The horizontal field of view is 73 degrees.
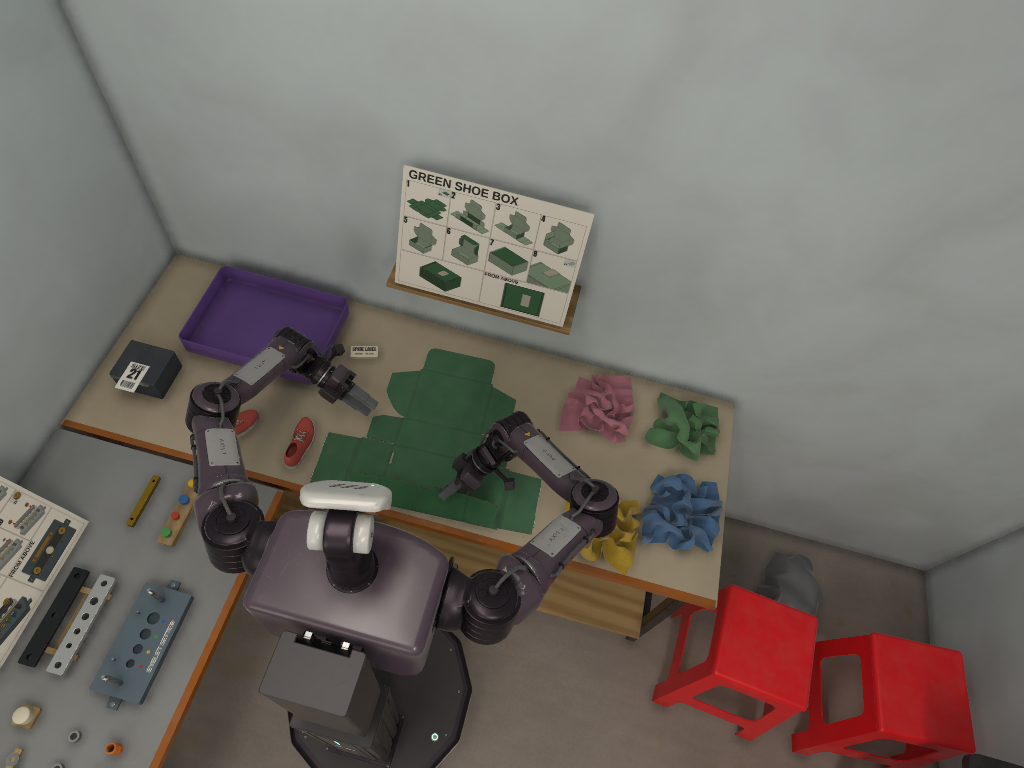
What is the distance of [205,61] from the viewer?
1.437 meters

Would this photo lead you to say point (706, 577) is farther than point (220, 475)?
Yes

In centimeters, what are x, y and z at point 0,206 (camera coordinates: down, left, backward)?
(-35.8, 103.1, -139.1)

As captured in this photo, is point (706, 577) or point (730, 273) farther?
point (706, 577)

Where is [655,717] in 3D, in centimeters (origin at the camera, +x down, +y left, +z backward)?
(108.3, -46.6, -224.1)

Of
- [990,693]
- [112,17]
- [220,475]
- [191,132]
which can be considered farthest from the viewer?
[990,693]

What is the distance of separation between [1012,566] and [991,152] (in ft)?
5.164

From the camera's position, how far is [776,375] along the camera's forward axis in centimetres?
184.2

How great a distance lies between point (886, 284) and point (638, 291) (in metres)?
0.540

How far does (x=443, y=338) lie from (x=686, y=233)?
780 millimetres

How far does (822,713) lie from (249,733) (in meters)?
1.760

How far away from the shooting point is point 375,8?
124.5 cm

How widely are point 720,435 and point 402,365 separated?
2.982 ft

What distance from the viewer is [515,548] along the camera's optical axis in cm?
169.8

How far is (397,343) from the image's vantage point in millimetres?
1966

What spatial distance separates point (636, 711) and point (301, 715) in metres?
1.384

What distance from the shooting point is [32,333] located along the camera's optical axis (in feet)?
5.147

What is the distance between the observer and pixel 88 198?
5.348ft

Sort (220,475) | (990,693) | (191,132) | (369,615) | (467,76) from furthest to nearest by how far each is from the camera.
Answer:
(990,693) → (191,132) → (467,76) → (220,475) → (369,615)

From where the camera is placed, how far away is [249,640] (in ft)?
7.314

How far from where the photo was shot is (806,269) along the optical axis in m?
1.509

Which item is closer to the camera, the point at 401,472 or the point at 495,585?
the point at 495,585

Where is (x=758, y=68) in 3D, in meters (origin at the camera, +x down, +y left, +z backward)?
(-0.533, -0.416, -1.166)
